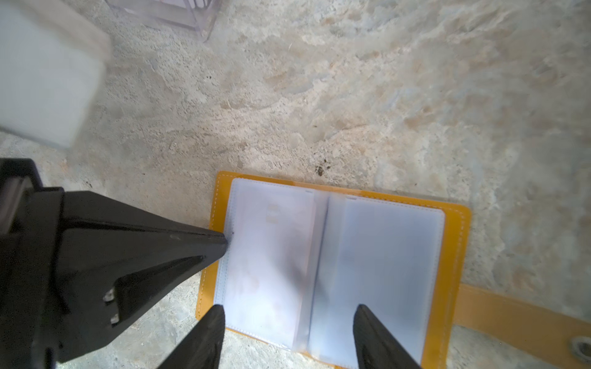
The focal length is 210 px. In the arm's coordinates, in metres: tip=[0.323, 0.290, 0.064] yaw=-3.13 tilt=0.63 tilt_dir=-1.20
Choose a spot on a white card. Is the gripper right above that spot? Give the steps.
White card: pixel (265, 255)
Spot straight below the gripper: (297, 290)
Error right in the image: about -0.022 m
Error up in the image: about 0.019 m
Image right, in the arm's axes = (cos(yaw), sin(yaw)) = (cos(-3.13), sin(-3.13)) = (-1.000, -0.012)
Image up, in the arm's axes = (-sin(yaw), cos(yaw)) = (0.012, -1.000)
Move = error right * image right + error up * image up = -0.022 * (-1.000, -0.012) + 0.019 * (0.012, -1.000) = (0.022, -0.019) m
New position = tip + move = (0.323, 0.290) + (0.022, -0.019) = (0.345, 0.271) m
Distance to move = sqrt(0.022^2 + (-0.019)^2) = 0.029 m
Lined up (within 0.02 m)? 0.029 >= 0.02, so no
